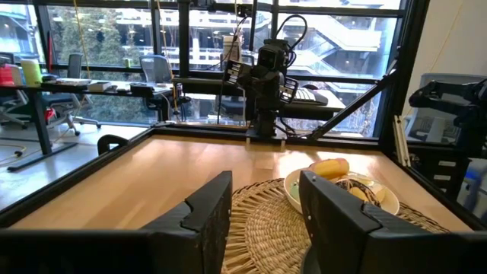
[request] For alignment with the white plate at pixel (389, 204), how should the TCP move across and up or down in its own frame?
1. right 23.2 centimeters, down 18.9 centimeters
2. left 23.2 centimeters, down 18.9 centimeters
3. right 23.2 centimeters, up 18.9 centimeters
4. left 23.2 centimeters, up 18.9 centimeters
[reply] 1
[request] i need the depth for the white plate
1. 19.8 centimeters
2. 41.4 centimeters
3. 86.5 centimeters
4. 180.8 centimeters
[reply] 2
